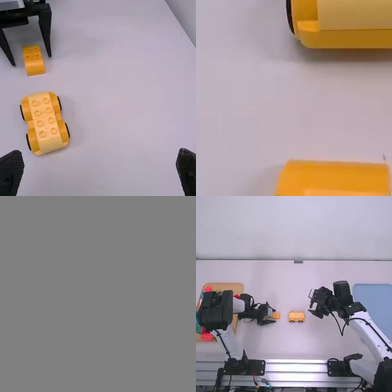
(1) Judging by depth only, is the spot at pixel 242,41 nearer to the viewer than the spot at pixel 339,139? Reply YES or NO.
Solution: NO.
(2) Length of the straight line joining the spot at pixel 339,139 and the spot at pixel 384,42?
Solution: 0.043 m.
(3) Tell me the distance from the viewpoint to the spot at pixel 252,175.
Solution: 0.120 m.
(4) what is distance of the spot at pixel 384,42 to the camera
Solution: 0.130 m.
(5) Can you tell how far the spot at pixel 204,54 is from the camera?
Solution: 0.161 m.
